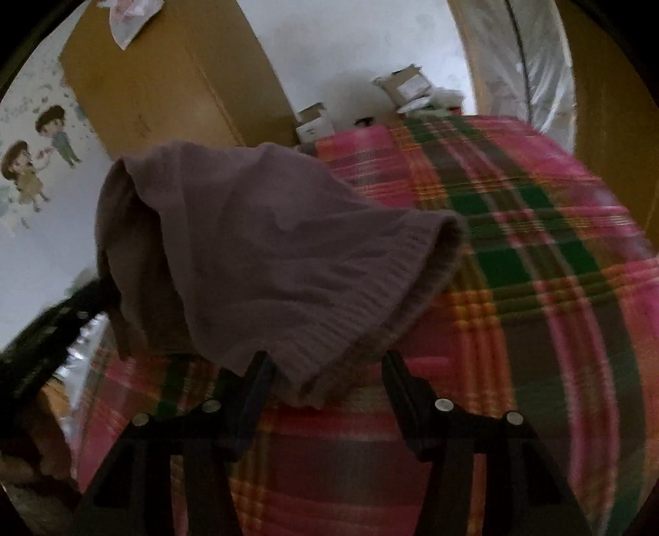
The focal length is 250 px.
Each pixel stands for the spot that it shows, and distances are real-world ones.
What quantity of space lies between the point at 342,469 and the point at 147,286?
0.540 ft

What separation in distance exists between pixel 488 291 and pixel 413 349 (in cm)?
6.2

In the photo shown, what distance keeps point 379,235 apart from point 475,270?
0.235 ft

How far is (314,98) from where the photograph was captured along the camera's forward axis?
104.6 centimetres

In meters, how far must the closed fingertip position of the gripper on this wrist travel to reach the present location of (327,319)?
0.022

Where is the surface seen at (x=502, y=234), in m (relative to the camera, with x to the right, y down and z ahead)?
(0.135, -0.042, 0.159)

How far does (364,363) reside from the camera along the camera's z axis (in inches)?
5.32

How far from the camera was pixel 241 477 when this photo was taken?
0.116 meters

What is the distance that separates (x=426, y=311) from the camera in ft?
0.482

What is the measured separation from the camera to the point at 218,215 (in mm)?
163

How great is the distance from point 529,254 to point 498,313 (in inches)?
2.40

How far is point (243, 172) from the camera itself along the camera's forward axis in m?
0.177

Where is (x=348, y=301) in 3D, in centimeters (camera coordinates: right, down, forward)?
(1.2, 0.7, 14.3)

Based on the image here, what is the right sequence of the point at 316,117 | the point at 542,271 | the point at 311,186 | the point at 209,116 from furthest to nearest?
the point at 316,117 > the point at 209,116 > the point at 311,186 > the point at 542,271

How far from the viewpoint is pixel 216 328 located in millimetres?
156

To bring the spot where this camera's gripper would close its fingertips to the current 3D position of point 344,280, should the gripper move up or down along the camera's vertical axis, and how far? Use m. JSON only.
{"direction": "up", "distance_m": 0.042}

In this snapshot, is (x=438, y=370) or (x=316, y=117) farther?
(x=316, y=117)

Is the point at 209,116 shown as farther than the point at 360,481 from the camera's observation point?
Yes

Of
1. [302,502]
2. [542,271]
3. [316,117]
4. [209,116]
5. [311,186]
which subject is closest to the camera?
[302,502]

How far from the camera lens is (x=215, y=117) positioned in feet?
2.291

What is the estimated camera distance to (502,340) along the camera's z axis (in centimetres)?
11.6

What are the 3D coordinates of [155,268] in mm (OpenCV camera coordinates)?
(-115, -14, 141)

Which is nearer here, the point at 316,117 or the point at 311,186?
the point at 311,186

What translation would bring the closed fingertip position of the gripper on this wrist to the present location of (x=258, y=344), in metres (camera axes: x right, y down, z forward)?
(-0.041, -0.005, 0.011)

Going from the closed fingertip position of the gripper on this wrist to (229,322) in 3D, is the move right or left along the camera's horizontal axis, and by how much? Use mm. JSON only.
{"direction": "left", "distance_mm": 65}

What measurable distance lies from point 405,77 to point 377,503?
1.257m

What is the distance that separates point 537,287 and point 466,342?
0.067 m
